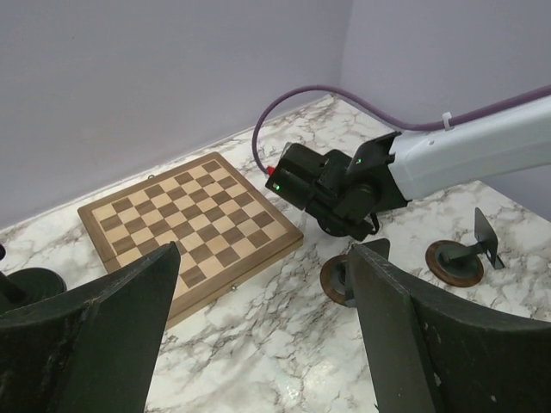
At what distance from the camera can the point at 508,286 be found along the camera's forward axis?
0.547m

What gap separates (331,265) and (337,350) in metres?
0.136

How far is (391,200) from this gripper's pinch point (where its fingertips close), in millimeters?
246

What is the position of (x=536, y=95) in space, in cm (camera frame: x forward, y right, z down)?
(26.7, 20.7, -9.2)

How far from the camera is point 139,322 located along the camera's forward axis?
11.0 cm

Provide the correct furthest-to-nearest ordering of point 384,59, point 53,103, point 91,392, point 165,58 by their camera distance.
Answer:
point 384,59
point 165,58
point 53,103
point 91,392

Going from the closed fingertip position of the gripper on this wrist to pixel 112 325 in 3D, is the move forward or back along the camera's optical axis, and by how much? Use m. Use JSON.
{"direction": "back", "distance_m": 0.057}

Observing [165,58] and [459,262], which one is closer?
[459,262]

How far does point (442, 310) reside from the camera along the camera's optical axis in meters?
0.076

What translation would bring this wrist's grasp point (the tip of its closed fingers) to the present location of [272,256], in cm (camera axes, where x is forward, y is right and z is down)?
(39.9, -0.2, 5.6)

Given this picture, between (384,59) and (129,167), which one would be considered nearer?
(129,167)

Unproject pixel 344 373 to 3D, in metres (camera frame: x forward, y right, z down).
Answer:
(0.448, 0.090, 0.218)

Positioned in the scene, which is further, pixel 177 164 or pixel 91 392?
pixel 177 164

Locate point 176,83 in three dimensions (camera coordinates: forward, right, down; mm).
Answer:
(644, -195, -243)

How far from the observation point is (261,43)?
2.349ft

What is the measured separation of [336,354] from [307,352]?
39 millimetres

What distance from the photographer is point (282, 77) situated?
81.5 centimetres

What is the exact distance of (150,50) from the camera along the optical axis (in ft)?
1.895

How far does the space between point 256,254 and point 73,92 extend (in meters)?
0.395

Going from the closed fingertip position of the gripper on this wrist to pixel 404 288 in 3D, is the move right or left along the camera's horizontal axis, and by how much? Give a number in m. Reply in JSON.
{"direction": "right", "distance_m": 0.041}

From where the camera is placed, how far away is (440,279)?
552mm

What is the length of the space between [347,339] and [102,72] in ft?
1.868

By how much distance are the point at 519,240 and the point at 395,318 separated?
26.23 inches

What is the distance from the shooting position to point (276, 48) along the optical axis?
2.457 ft

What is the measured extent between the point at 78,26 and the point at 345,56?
647mm

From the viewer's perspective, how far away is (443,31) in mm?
685

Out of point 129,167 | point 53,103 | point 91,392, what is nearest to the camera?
point 91,392
